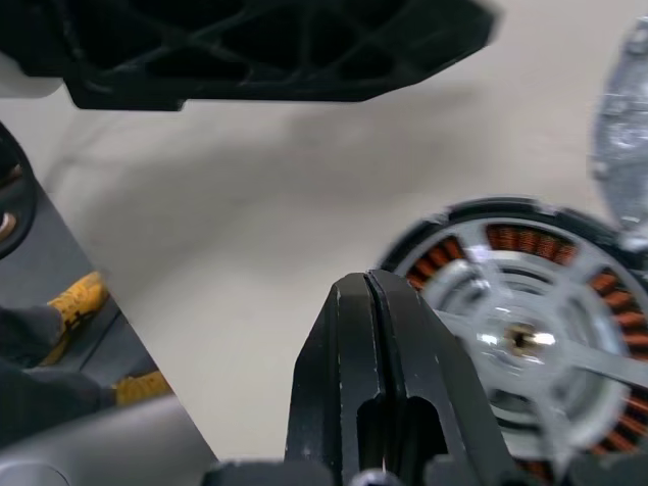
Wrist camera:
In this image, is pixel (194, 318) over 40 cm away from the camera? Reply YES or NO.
NO
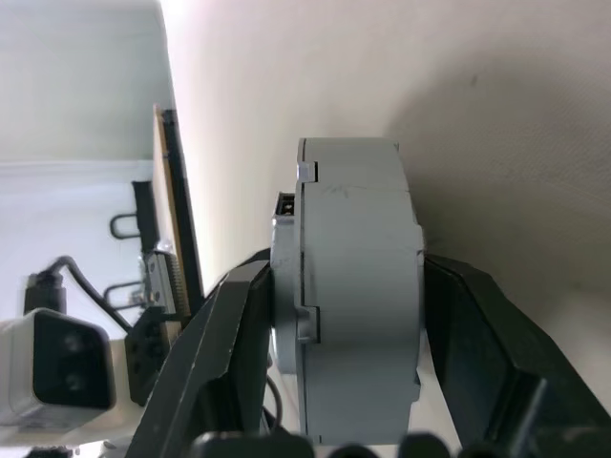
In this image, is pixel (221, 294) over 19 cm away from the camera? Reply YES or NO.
NO
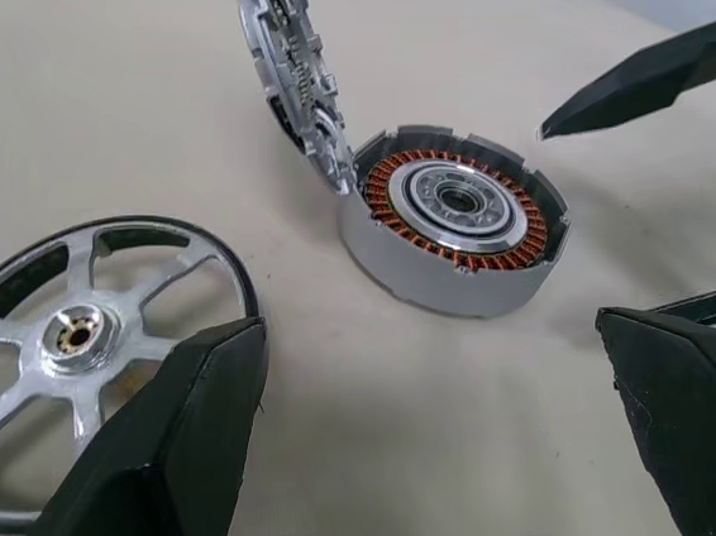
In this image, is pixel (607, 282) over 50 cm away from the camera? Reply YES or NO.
NO
